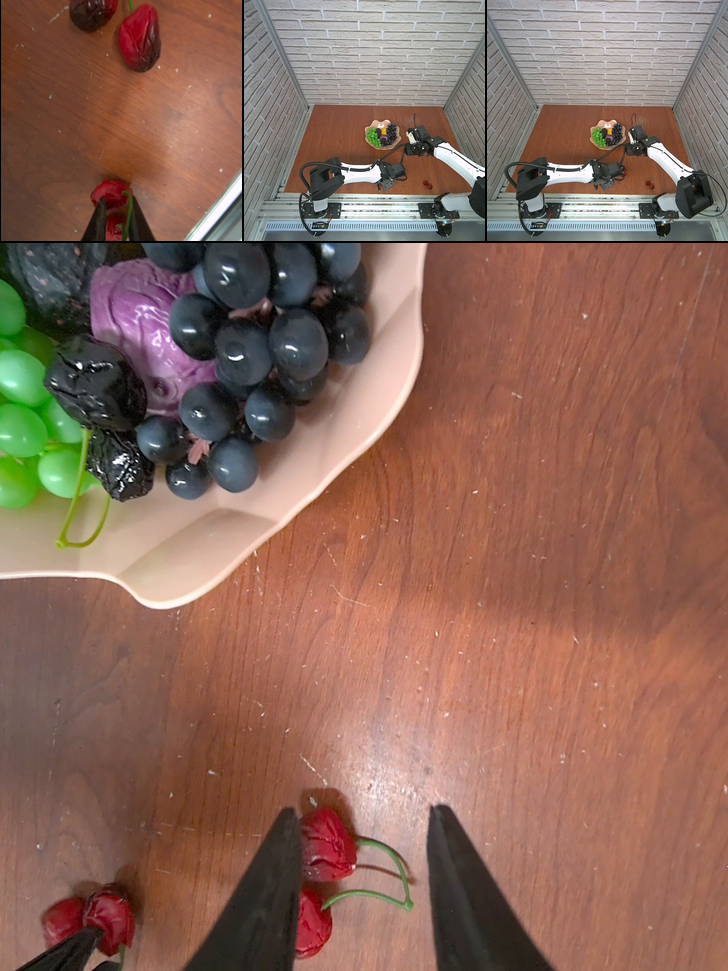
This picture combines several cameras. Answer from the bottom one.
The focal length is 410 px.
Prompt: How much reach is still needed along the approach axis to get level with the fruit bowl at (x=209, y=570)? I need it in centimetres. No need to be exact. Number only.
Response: 7

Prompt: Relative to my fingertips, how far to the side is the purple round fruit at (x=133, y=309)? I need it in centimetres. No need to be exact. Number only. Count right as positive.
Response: -8

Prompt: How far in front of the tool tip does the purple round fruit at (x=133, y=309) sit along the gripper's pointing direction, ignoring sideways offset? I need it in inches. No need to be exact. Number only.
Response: 5

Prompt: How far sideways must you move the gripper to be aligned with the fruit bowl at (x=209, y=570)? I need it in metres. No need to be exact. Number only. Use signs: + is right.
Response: -0.05

